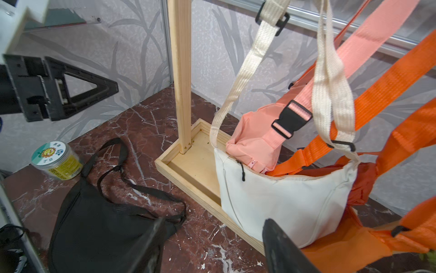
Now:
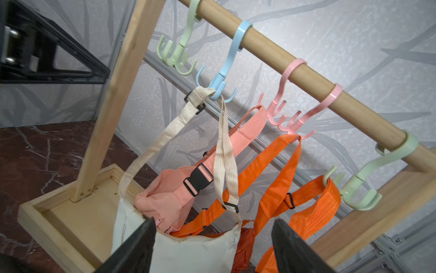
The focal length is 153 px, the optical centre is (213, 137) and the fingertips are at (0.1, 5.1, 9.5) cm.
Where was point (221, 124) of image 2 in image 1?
[321, 37]
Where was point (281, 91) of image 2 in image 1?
out of view
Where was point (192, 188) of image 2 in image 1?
[284, 131]
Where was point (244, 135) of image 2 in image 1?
[368, 37]
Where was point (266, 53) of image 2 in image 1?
out of view
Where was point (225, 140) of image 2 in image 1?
[330, 58]
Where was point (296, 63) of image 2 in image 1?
out of view
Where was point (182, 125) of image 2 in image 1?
[258, 59]
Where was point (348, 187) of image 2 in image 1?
out of view
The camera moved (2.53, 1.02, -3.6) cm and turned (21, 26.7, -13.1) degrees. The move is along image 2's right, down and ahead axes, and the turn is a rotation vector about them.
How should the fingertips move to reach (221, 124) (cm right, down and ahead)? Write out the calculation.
Same point in image 1: (321, 37)
Lens distortion: small
With the camera's turn undone = (321, 37) rotated by (-21, -26.7, 13.1) degrees = (238, 126)
Parallax in x = 238 − 221 = 17 px
Pixels from centre = 238 − 213 = 25 px
Depth = (focal length × move right − pixels from centre × move ahead) ÷ parallax = (153 × 2.53 − 25 × (-3.6)) ÷ 17 = (387.09 − (-90)) ÷ 17 = 477.09 ÷ 17 = 28.1 cm
Right of the camera ≈ 1.5 cm
Down from the camera ≈ -2.2 cm
Offset = (right, down, depth) − fingertips = (1.5, -2.2, 28.1) − (0.1, 5.1, 9.5) = (1.4, -7.3, 18.6) cm
Between the fingers? no
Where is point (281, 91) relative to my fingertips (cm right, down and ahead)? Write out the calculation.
Same point in image 1: out of view, so can't triangulate
Depth by eye ≈ 26.2 cm
Right of the camera ≈ 11.8 cm
Down from the camera ≈ -7.3 cm
Offset = (right, down, depth) − fingertips = (11.8, -7.3, 26.2) − (0.1, 5.1, 9.5) = (11.7, -12.4, 16.7) cm
Between the fingers? no
